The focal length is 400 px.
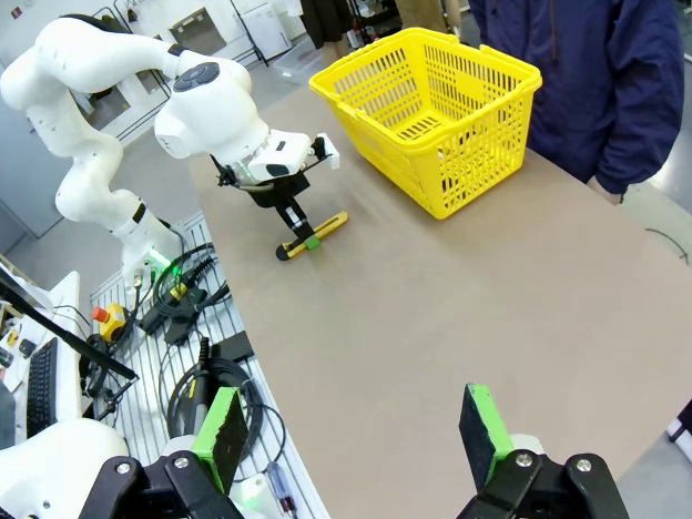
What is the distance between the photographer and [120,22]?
120.53 inches

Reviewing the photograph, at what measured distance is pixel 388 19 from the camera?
2896mm

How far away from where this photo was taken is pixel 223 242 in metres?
0.80

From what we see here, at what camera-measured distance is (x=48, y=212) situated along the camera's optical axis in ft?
11.53

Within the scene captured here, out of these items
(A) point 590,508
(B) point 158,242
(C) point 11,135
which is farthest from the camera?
(C) point 11,135

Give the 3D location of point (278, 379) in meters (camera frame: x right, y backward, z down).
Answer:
(-0.098, -0.564, 0.175)

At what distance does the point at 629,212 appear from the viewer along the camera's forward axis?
1.49 meters

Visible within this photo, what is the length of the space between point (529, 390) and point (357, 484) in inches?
9.33

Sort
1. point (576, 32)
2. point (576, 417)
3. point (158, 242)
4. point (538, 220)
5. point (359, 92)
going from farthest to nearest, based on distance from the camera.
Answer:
point (158, 242) → point (359, 92) → point (538, 220) → point (576, 32) → point (576, 417)

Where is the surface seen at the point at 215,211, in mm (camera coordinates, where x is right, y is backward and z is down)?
(-297, -883, -111)

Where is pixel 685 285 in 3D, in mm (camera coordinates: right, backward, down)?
(477, -418, 33)

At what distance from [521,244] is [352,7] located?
9.146ft

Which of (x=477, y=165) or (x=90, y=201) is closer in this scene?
(x=477, y=165)

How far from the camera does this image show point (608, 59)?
0.46 m

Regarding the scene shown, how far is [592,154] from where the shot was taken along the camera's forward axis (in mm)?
602

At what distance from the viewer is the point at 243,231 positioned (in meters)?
0.80

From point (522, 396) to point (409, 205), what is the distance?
0.37m

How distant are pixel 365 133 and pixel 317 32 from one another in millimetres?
1924

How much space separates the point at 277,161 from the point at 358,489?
17.06 inches

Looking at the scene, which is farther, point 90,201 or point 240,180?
point 90,201

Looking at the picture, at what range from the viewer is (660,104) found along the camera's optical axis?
43.4 centimetres

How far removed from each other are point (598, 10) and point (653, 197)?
5.055 ft
